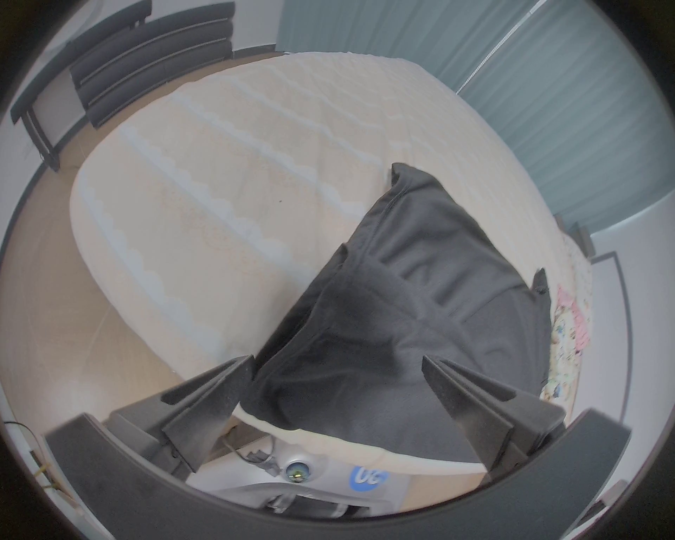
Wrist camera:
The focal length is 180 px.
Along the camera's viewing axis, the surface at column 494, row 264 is 19.9 centimetres out.
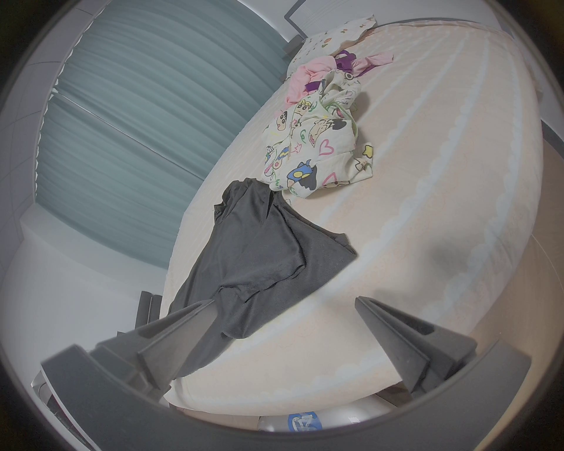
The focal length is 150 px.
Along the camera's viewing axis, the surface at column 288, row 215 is 21.3 centimetres out.
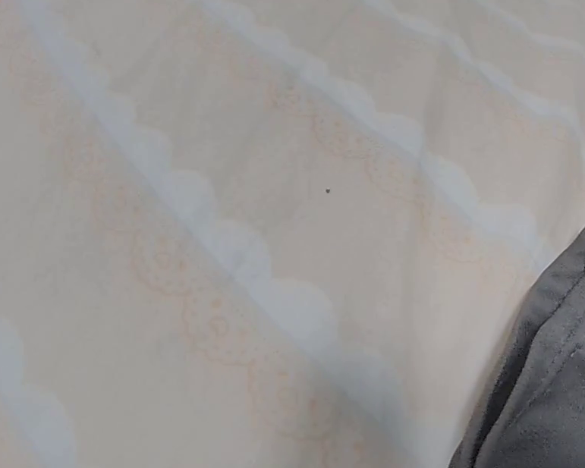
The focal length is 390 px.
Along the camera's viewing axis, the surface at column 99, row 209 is 14.2 centimetres out.
